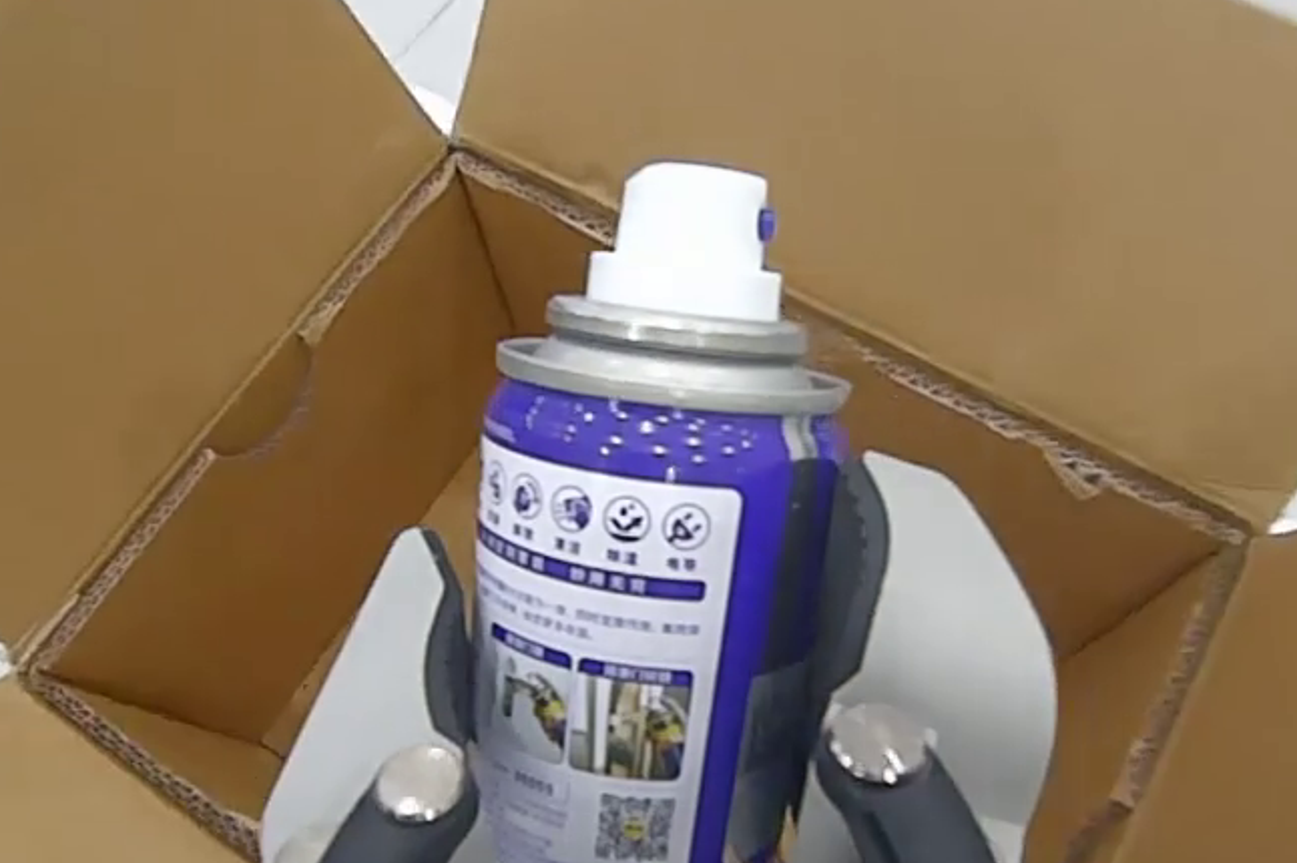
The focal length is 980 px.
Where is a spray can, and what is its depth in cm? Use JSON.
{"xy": [643, 661], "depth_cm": 9.9}
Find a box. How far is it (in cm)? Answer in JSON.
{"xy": [944, 91], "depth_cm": 27.7}
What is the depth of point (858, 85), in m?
0.29
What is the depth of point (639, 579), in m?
0.10
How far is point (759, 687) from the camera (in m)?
0.10
